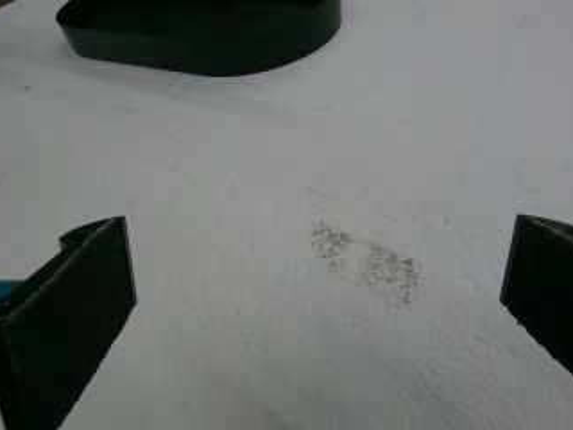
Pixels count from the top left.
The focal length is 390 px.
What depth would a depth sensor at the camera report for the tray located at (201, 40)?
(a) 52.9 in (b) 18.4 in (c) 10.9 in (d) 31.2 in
c
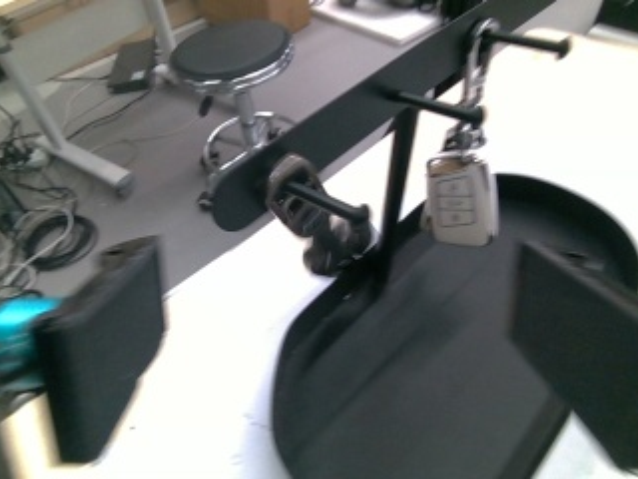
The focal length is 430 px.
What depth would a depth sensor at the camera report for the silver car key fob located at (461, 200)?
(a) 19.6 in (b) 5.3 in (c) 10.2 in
c
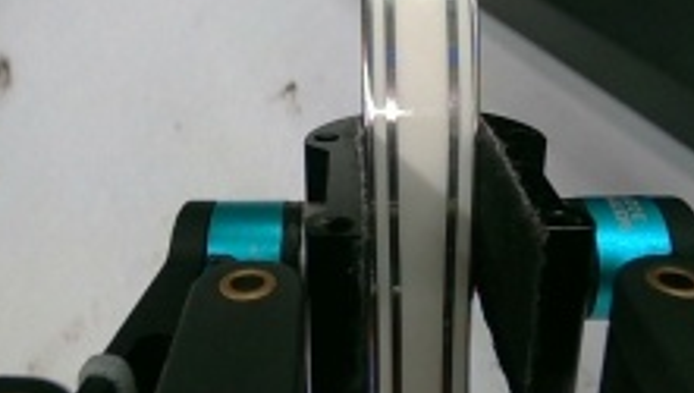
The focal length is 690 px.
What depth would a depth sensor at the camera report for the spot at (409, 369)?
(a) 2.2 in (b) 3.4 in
b
